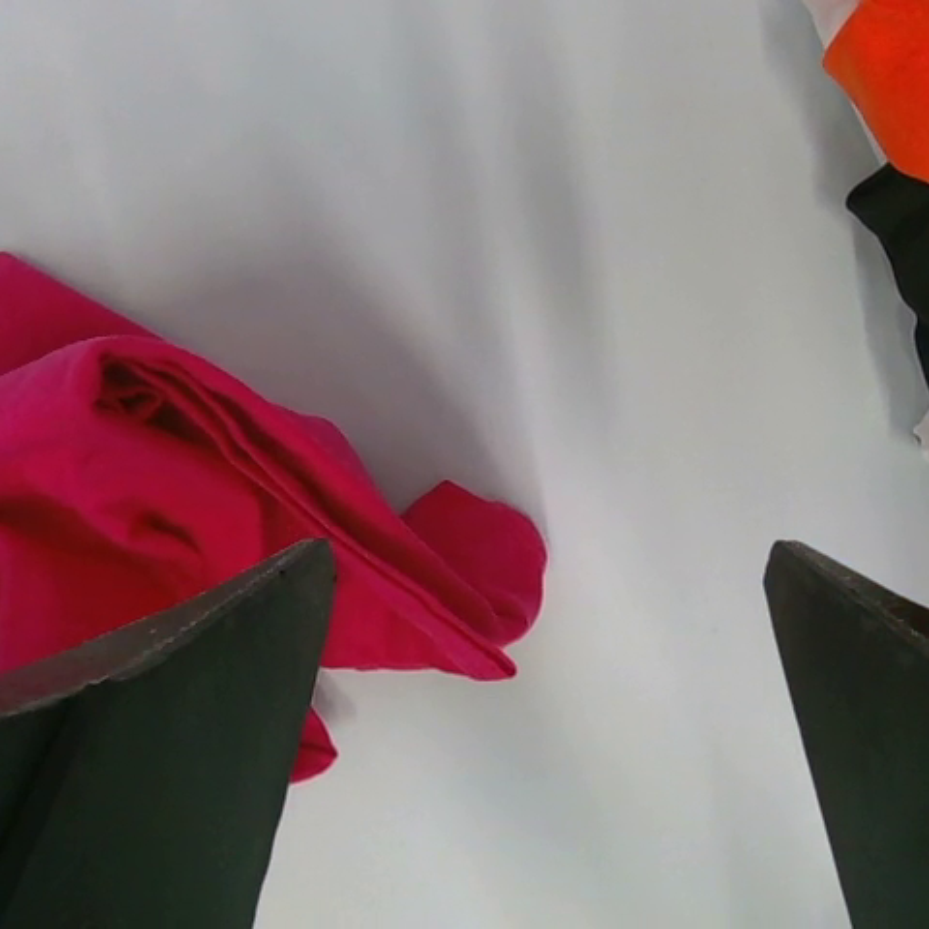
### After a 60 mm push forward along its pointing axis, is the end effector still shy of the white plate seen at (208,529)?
There isn't a white plate in this view.

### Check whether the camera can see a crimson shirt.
Yes.

